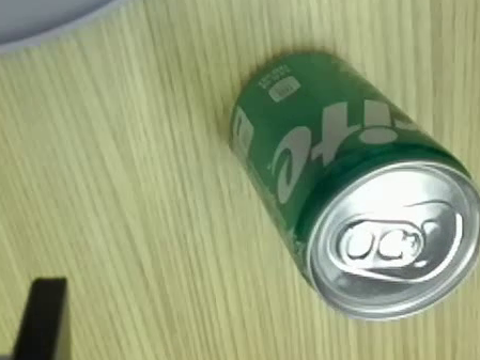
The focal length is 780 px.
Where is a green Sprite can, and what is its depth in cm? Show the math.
Position in the image: (370, 197)
Endpoints: (288, 248), (413, 123)
Apparent span = sqrt((413 - 288)^2 + (248 - 123)^2) = 177 px
Actual span ≈ 5.3 cm
Depth = focal length * actual span / apparent span = 780 * 5.3 / 177 = 23.4 cm
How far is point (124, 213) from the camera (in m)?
0.330
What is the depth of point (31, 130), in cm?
30.7
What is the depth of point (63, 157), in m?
0.315
